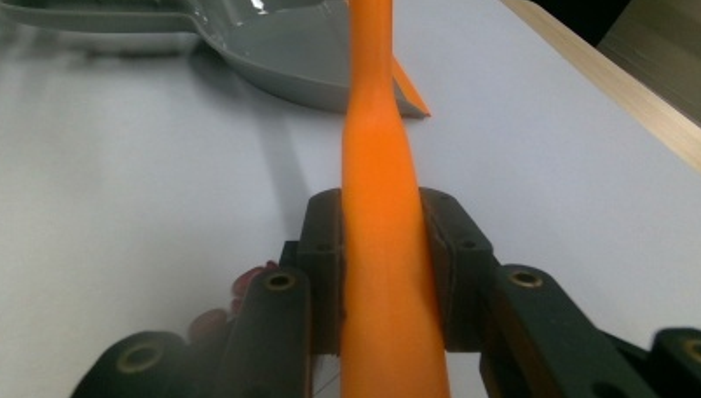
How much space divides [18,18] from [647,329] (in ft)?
1.219

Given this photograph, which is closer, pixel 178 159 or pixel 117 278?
pixel 117 278

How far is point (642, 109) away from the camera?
348 mm

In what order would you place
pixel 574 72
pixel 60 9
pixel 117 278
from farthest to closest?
pixel 574 72 > pixel 60 9 > pixel 117 278

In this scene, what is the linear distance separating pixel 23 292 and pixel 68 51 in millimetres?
189

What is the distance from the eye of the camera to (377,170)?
9.4 cm

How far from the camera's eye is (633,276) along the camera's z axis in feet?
0.638

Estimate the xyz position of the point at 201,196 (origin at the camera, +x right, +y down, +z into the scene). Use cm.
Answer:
(-7.6, -0.1, 19.1)

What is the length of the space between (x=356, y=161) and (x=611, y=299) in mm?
162

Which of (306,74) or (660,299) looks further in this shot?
(306,74)

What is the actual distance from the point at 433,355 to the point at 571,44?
463 millimetres

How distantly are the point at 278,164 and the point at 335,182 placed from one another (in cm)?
3.4

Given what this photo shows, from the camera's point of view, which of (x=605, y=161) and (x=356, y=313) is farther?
(x=605, y=161)

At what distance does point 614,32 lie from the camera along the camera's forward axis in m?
1.258

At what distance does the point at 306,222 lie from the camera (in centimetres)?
8.9

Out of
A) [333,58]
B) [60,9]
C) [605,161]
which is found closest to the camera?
[60,9]

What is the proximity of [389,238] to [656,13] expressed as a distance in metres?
1.515

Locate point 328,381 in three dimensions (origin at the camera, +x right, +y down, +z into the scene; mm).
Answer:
(-8, 67, 140)

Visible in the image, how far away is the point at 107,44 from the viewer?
268mm

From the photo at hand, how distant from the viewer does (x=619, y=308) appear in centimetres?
18.1

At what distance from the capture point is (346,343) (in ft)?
0.254

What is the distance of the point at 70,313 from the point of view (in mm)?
144

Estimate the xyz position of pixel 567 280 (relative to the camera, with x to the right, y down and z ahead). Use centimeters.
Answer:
(10.7, 4.0, 18.7)
